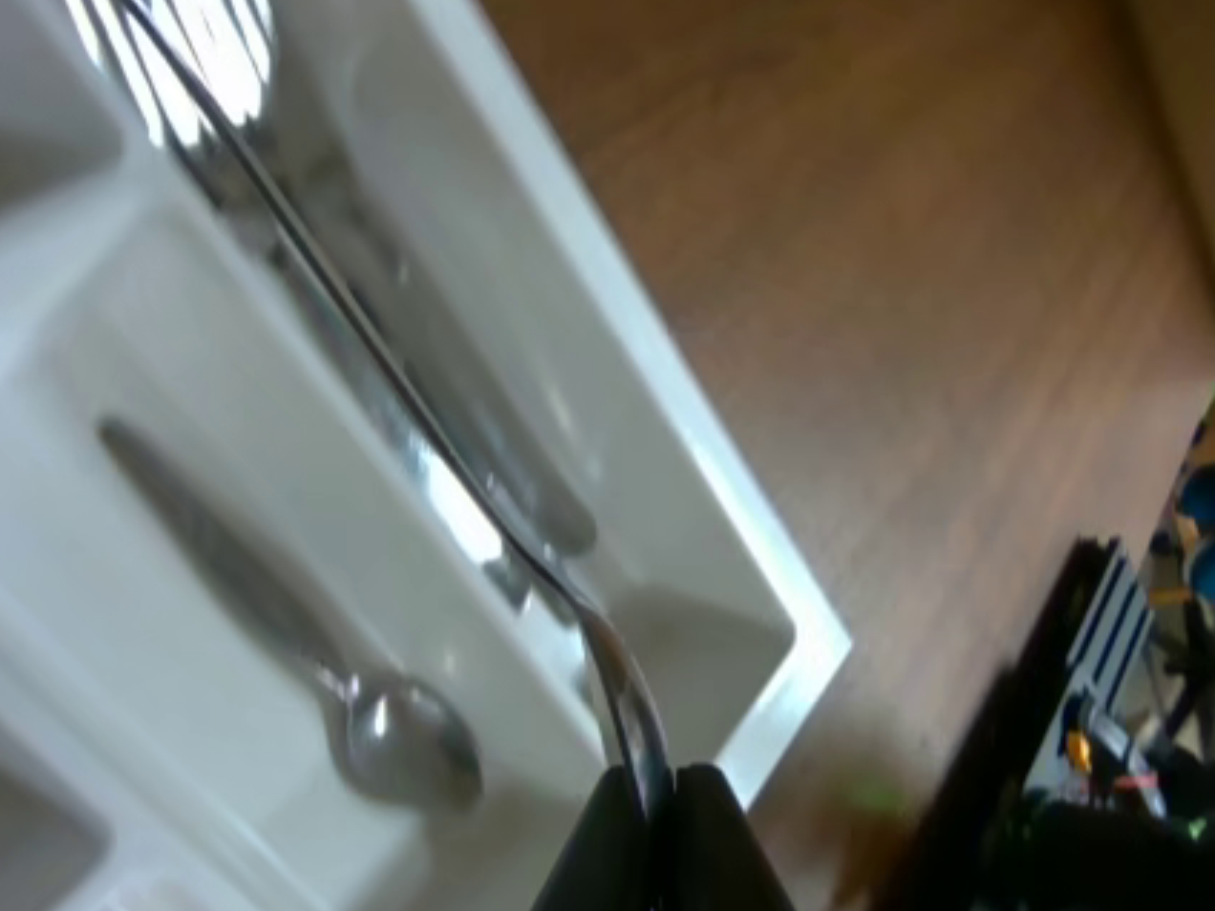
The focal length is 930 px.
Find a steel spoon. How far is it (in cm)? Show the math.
Location: (402, 743)
Opposite edges: (101, 443), (465, 808)
Size in the image = √((465 - 101)² + (808 - 443)²) = 515 px
True size ≈ 13.5 cm
Depth = focal length × true size / size in the image = 930 × 13.5 / 515 = 24.4 cm
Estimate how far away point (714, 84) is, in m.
0.367
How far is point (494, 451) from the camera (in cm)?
28.1
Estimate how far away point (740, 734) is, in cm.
27.2
